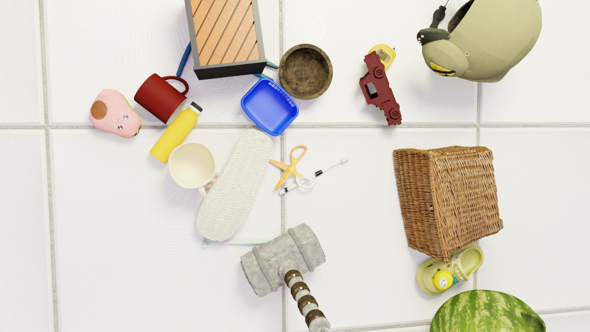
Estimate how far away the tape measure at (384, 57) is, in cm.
99.3
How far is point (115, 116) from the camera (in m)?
0.863
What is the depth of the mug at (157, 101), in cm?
89.7
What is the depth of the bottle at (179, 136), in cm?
91.5
